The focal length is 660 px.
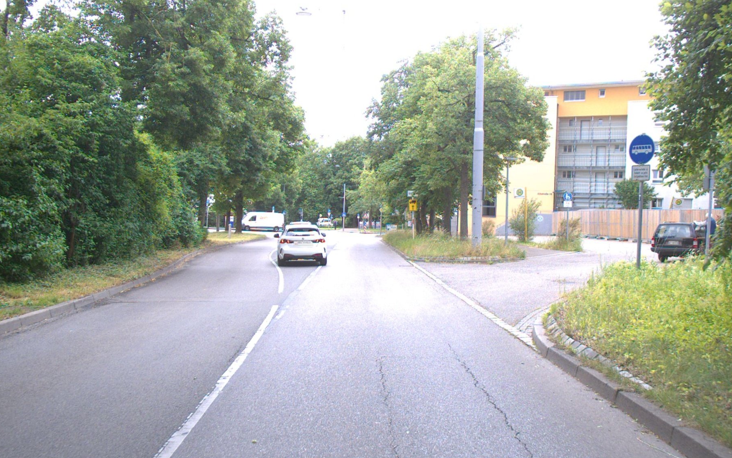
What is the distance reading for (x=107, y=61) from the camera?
15.6 metres

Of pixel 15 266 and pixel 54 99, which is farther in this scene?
pixel 54 99

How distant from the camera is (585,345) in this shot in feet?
24.1

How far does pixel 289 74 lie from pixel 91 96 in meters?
9.30

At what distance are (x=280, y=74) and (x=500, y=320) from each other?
15.1 m

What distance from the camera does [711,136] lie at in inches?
294

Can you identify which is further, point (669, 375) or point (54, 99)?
point (54, 99)

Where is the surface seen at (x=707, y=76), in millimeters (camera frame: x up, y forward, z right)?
(1583, 7097, 3723)

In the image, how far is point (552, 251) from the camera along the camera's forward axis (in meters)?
30.6

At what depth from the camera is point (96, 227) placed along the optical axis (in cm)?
1651

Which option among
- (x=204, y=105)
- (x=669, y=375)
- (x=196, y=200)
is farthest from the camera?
(x=196, y=200)

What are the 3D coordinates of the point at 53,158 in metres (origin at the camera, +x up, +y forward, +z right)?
(1.39, 13.59, -6.45)

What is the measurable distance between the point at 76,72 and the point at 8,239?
5094 millimetres

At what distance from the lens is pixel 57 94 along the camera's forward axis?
47.4 feet

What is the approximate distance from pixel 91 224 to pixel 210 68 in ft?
16.4

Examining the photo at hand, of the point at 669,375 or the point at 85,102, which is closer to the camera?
the point at 669,375

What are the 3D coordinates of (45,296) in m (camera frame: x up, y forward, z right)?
(-1.17, 11.94, -5.79)

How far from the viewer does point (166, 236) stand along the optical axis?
83.4 feet

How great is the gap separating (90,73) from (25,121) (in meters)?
2.40

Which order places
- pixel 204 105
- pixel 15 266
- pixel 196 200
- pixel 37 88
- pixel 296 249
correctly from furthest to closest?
pixel 196 200
pixel 296 249
pixel 204 105
pixel 37 88
pixel 15 266

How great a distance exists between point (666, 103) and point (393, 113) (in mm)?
36844

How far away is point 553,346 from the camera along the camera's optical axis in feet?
25.5

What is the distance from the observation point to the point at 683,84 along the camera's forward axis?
270 inches
